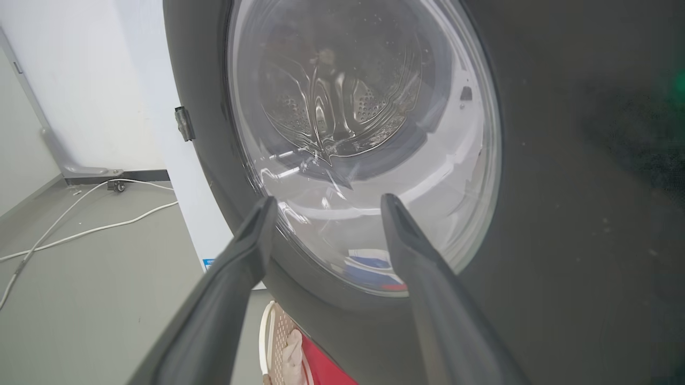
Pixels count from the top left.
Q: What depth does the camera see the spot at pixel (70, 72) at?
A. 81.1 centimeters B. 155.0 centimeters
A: A
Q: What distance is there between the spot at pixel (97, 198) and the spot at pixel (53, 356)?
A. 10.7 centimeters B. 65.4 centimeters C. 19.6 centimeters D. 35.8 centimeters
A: B
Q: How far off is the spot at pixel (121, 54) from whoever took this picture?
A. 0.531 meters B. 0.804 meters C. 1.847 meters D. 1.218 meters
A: B
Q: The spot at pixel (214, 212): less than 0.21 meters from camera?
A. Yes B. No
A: B
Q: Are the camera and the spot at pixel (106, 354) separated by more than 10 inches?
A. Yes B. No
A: A
